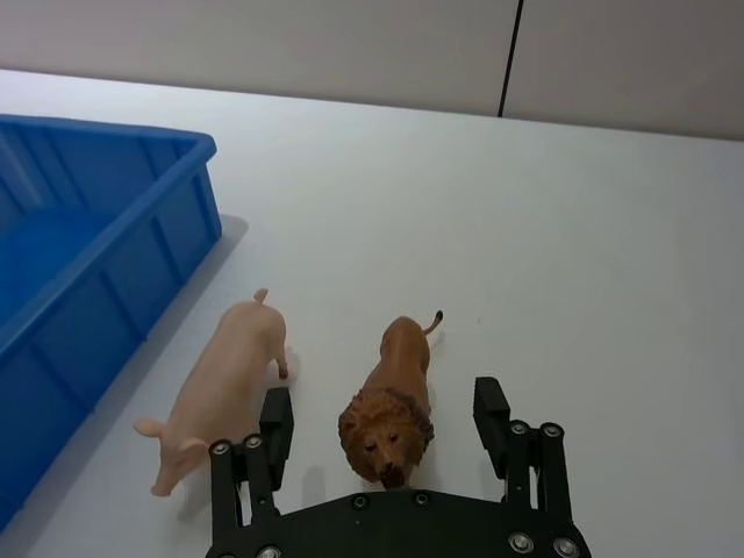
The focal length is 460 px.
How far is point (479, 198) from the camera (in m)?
0.363
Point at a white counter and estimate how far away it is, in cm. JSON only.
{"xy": [580, 231], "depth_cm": 32.9}
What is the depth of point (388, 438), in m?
0.163
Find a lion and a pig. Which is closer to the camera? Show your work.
Lion: pixel (394, 390), depth ≈ 16.5 cm
Pig: pixel (227, 390), depth ≈ 18.8 cm
Comparison: 16.5 < 18.8
Closer: lion
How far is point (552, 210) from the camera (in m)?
0.349
